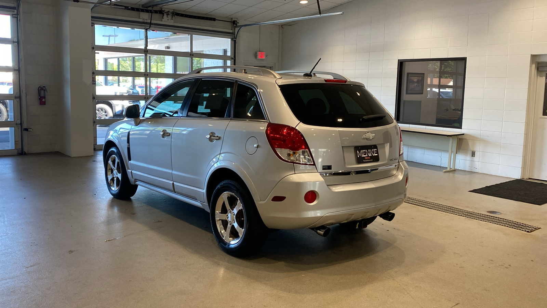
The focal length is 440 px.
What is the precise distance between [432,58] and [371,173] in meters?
6.36

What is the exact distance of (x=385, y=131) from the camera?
366 centimetres

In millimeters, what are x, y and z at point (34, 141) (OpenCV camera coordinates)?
(-5108, -274, 9383)

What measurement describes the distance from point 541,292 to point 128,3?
974 cm

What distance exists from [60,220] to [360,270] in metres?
3.14

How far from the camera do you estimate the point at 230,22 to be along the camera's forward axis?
1201 centimetres

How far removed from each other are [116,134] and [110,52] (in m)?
5.53

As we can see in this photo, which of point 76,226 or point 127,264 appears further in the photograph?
point 76,226

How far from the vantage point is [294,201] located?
320cm

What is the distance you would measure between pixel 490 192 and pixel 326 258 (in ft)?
13.1

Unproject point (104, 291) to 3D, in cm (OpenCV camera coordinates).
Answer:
(-115, 93, 298)

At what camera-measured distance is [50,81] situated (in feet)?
30.9

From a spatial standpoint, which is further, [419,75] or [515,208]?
[419,75]

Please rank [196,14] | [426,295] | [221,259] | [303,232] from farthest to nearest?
[196,14] → [303,232] → [221,259] → [426,295]

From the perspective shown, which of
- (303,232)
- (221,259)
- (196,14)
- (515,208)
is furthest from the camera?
(196,14)

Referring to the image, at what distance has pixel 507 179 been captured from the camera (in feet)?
25.0

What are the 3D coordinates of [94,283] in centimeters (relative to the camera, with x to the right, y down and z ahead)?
(-127, 92, 310)

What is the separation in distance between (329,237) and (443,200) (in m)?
2.46

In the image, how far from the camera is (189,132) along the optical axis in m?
4.07

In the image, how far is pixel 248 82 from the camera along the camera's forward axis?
3.71m

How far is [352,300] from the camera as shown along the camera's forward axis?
2.94 meters

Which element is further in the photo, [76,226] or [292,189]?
[76,226]

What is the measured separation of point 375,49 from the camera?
396 inches
